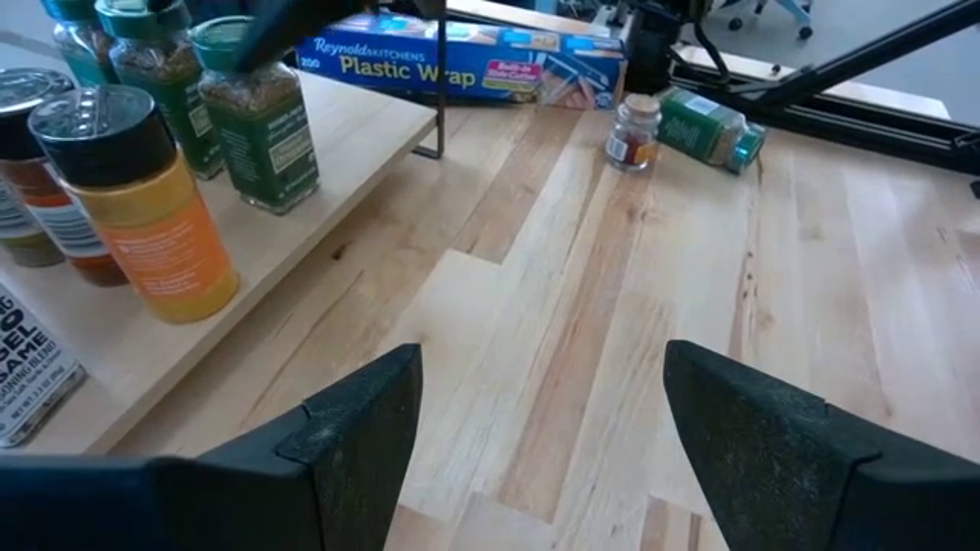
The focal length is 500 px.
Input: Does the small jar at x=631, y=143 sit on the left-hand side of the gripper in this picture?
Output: No
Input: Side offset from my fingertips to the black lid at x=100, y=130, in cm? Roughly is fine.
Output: Left by 16 cm
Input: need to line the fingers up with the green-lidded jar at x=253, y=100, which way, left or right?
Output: Left
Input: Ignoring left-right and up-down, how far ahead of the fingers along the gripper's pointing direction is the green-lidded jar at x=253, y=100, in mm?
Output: 187 mm
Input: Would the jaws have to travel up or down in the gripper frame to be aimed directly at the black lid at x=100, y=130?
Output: Up
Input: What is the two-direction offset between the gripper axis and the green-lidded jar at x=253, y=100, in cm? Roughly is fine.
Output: Left by 14 cm and up by 6 cm
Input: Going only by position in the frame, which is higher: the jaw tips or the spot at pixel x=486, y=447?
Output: The jaw tips
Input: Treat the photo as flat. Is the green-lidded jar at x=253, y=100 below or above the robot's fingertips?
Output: Above
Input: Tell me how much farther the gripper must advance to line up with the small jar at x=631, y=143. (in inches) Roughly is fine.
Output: 14 in
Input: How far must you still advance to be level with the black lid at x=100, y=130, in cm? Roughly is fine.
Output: 10 cm
